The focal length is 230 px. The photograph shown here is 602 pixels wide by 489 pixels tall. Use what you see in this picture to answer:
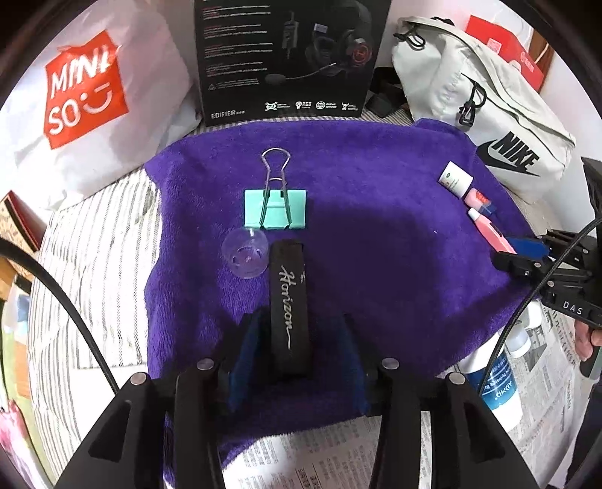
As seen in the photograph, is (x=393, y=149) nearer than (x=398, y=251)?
No

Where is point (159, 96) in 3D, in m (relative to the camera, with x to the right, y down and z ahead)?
(-0.128, -0.153, 0.144)

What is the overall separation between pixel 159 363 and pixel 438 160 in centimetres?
32.0

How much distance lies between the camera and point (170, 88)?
0.15 metres

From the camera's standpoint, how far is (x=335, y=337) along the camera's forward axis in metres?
0.13

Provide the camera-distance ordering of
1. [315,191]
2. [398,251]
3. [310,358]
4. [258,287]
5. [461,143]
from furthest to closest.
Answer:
[461,143], [315,191], [398,251], [258,287], [310,358]

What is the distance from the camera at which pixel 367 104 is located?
291mm

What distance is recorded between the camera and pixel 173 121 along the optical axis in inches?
7.40

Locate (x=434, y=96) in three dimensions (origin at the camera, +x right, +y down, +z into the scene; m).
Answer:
(0.178, -0.214, 0.202)

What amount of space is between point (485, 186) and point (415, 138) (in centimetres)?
10.6

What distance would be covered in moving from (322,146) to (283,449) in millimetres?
233

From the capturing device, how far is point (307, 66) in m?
0.19

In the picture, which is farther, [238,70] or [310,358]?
[238,70]

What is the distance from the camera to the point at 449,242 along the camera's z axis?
16.9 centimetres

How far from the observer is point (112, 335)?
0.12 metres

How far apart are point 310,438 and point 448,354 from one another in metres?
0.10

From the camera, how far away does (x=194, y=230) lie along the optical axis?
0.13 meters
